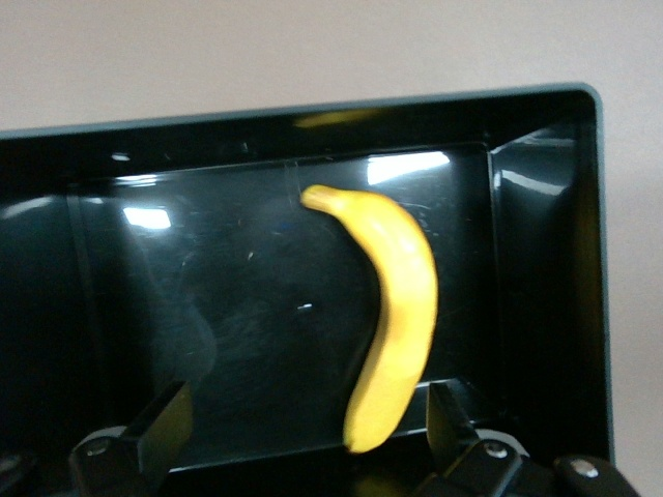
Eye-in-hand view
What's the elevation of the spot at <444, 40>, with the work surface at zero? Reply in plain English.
Its height is 0.000 metres.
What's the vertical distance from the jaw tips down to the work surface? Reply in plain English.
The tips are 0.133 metres up.
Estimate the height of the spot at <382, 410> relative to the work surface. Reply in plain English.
Its height is 0.037 metres.
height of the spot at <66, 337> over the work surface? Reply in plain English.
It's 0.035 metres up.
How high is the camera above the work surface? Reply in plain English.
The camera is at 0.291 metres.
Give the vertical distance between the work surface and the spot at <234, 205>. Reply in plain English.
Its height is 0.000 metres.
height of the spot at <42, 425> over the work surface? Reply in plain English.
Its height is 0.068 metres.
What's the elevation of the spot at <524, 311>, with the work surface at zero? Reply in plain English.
It's 0.030 metres up.
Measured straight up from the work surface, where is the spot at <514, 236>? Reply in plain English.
It's 0.022 metres up.
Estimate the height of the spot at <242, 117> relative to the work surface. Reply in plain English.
Its height is 0.101 metres.
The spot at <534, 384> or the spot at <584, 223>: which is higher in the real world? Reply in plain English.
It's the spot at <584, 223>.
